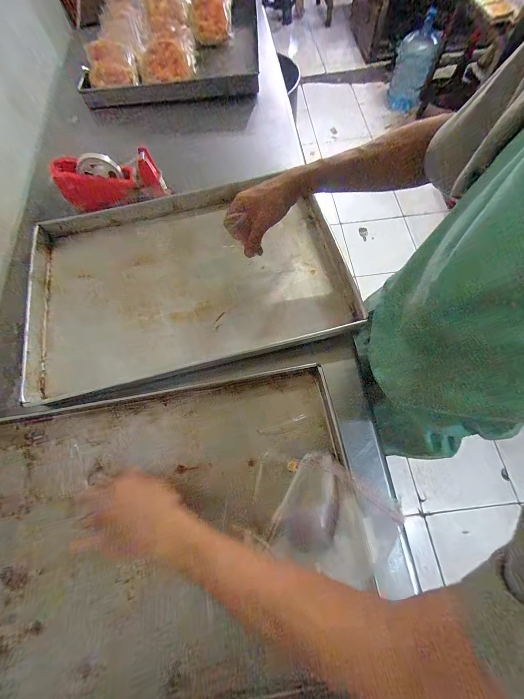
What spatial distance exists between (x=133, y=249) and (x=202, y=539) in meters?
0.552

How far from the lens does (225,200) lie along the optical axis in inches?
25.23

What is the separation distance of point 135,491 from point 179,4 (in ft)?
4.603

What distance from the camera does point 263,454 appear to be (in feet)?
1.426

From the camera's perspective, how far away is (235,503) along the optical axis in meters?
0.403

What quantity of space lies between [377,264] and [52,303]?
72.01 inches

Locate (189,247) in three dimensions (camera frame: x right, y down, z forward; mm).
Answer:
(-158, -221, 602)

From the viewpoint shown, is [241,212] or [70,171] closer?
[241,212]

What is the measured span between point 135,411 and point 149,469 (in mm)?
97

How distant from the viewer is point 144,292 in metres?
0.560

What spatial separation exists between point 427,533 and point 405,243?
1.610 metres

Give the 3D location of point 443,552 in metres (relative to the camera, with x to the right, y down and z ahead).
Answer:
(0.699, 0.786, 1.076)

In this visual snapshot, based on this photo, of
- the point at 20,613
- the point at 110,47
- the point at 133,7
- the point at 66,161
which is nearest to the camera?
the point at 20,613

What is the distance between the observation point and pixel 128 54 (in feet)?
2.429

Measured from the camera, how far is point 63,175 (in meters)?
0.548

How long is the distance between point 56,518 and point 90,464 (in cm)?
7.6

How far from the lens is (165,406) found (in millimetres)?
466

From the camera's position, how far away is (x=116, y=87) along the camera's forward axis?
73.7cm

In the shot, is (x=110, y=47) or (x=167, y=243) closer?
(x=167, y=243)

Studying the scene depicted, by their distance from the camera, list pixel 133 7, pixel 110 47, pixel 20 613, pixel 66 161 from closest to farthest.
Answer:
pixel 20 613, pixel 66 161, pixel 110 47, pixel 133 7

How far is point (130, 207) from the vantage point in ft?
1.932

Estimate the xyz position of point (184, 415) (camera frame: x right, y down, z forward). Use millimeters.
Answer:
(-129, 108, 458)
